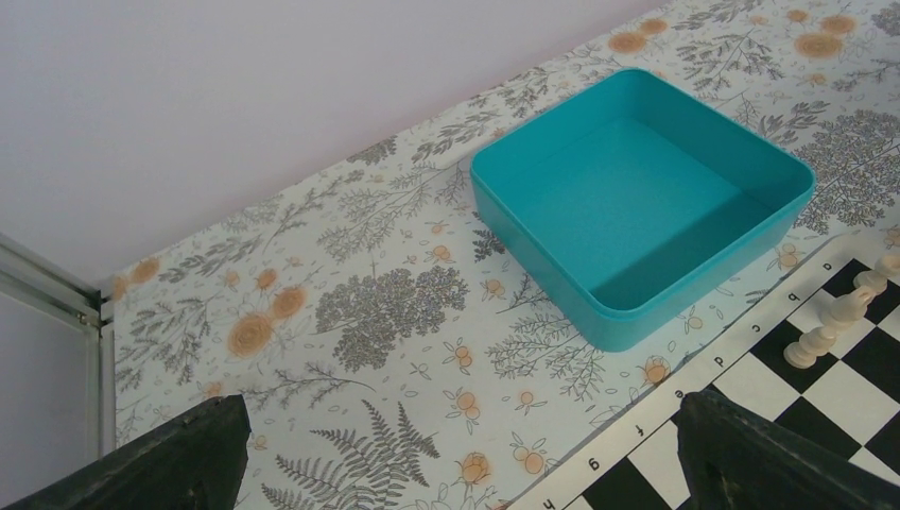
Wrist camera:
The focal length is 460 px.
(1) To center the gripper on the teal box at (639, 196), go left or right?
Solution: right
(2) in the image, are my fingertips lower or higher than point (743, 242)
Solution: lower
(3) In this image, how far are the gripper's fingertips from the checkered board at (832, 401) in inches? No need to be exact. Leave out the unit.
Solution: 12
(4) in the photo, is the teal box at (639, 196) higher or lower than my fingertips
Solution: higher
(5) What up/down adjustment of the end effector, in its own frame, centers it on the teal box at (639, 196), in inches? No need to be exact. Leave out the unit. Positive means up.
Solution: -2
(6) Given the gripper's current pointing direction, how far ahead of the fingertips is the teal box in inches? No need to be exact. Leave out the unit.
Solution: 12
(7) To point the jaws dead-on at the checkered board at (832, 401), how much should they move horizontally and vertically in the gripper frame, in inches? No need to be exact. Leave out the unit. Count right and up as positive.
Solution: (9, -5)
